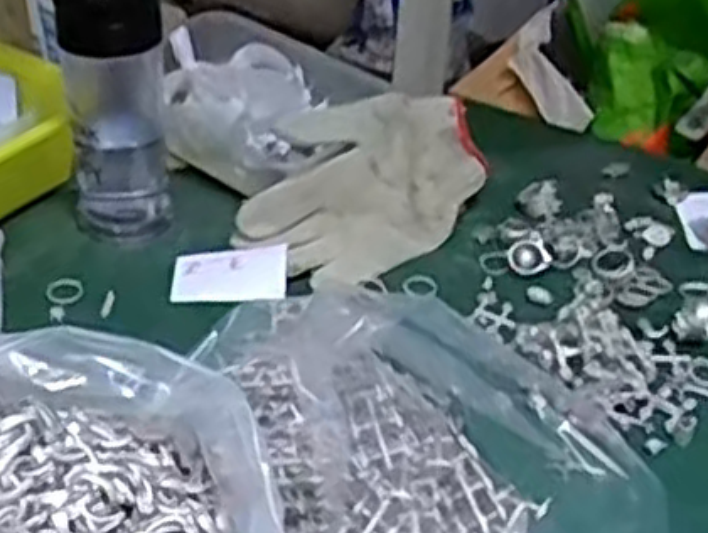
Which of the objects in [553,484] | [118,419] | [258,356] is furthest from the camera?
[258,356]

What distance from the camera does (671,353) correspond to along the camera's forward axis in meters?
0.656

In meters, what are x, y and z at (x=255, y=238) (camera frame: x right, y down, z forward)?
(-0.067, -0.019, 0.729)

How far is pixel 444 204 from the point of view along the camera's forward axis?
753mm

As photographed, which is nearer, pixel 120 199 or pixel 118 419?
pixel 118 419

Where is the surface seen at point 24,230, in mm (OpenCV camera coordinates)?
(-234, -26, 755)

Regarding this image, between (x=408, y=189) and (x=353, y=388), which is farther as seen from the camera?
(x=408, y=189)

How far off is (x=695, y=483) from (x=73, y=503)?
13.46 inches

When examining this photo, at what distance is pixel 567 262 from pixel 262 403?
0.269 meters

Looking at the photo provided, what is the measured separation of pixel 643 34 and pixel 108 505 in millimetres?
1399

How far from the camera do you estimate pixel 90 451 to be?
0.424m

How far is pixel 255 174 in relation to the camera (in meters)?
0.798

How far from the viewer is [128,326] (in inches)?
26.08

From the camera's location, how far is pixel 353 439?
1.725ft

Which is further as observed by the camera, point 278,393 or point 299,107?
point 299,107

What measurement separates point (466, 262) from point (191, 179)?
0.742 feet

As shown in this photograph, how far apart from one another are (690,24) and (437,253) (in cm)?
100.8

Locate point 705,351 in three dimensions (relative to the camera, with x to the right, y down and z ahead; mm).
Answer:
(212, 52, 658)

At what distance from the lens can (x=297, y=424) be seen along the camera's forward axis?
541 millimetres

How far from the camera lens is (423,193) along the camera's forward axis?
0.756 metres

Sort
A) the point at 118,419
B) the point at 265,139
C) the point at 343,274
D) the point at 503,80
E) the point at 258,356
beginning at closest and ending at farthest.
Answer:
the point at 118,419 < the point at 258,356 < the point at 343,274 < the point at 265,139 < the point at 503,80

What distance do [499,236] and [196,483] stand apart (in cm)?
36.3

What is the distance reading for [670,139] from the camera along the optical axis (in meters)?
1.691
